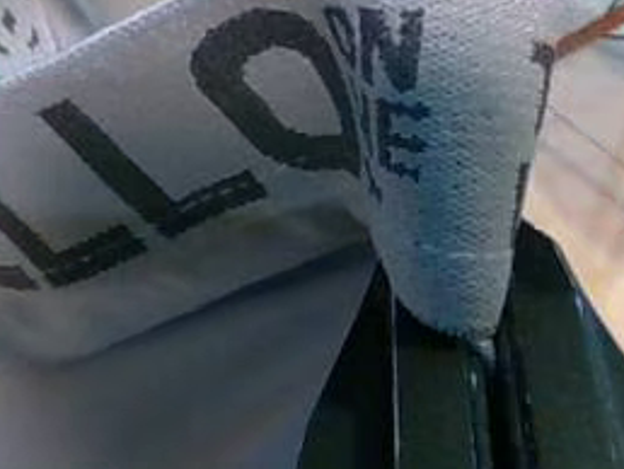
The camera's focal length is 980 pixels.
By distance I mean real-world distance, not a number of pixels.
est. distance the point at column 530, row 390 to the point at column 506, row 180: 16 millimeters
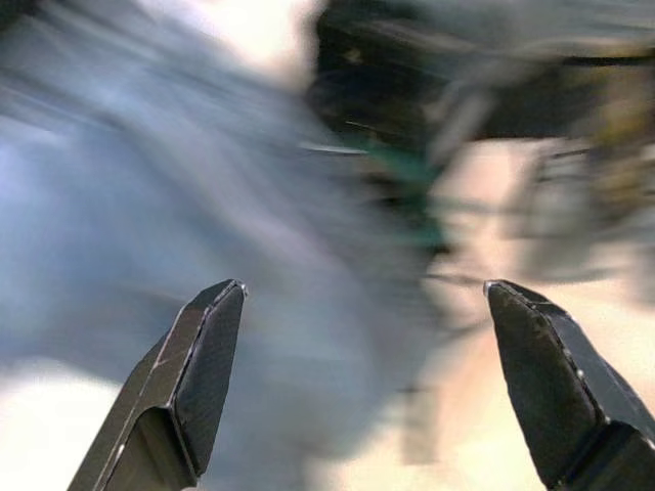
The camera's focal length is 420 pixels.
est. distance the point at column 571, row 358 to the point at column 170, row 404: 73 millimeters
